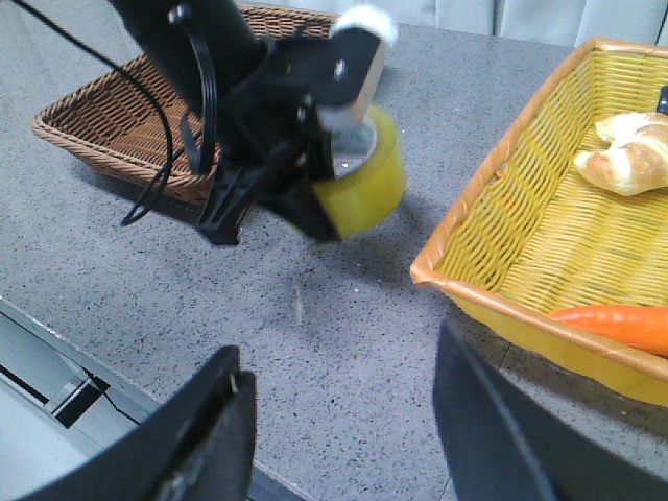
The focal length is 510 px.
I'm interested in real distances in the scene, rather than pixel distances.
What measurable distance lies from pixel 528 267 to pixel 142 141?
43.0 centimetres

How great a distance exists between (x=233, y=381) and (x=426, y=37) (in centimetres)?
72.2

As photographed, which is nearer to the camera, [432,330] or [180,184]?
[432,330]

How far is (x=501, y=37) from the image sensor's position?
0.71 m

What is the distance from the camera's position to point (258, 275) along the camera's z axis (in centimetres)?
43.2

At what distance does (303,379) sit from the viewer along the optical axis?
355mm

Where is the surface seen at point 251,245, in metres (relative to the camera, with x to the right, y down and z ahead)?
(-0.071, 0.007, 0.458)

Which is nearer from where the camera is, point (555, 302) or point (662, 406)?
point (662, 406)

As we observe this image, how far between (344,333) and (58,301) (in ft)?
0.80

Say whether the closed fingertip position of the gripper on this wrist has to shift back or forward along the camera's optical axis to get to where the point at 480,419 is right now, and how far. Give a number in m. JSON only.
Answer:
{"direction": "back", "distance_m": 0.031}

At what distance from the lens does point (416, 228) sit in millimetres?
452

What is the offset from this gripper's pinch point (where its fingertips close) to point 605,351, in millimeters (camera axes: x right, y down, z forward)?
(135, 25, 144)

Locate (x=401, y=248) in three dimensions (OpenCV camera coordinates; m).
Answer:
(0.060, 0.009, 0.437)

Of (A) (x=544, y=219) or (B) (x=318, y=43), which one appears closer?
(B) (x=318, y=43)

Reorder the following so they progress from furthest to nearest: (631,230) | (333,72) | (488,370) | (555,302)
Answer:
(631,230) > (555,302) > (333,72) > (488,370)

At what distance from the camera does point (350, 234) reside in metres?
0.38

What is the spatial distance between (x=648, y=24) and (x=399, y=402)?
1.822 ft

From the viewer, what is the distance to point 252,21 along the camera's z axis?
69.8cm

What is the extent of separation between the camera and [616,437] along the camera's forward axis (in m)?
0.31

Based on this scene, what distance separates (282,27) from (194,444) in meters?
0.67

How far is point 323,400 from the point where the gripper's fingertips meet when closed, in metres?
0.24

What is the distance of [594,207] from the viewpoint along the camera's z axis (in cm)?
43.4

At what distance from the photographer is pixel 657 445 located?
30.1 cm

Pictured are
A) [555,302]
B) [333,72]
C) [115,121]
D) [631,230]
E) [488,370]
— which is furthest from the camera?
[115,121]

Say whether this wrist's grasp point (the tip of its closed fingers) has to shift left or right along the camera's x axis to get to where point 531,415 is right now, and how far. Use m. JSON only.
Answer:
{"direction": "right", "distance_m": 0.028}

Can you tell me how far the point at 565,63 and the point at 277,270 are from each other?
1.111ft

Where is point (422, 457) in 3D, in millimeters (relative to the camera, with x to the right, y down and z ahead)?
(55, 131, 310)
